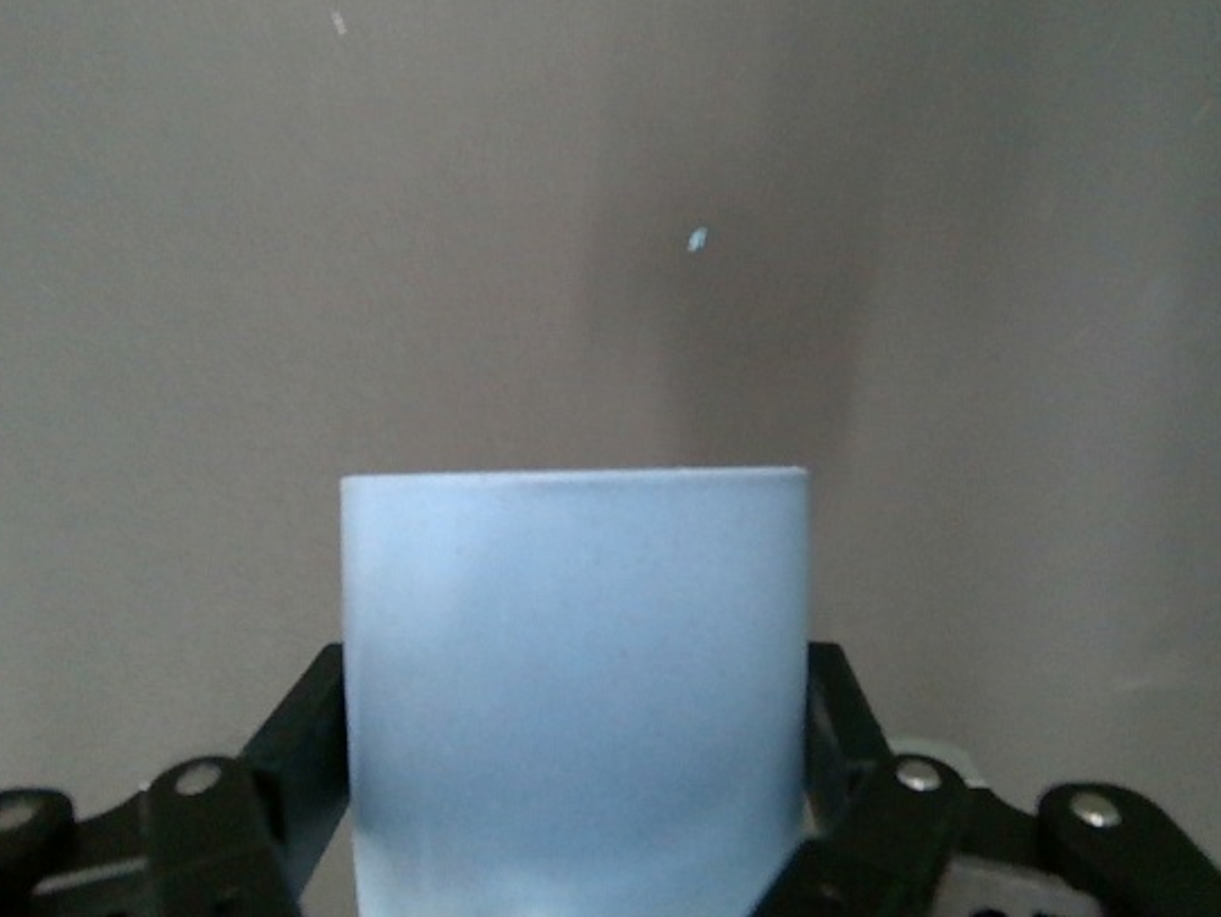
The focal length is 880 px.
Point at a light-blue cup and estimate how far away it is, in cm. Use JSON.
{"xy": [580, 645], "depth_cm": 11.0}
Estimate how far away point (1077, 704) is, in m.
0.365
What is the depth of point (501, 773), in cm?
11.1
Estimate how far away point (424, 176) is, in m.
0.328
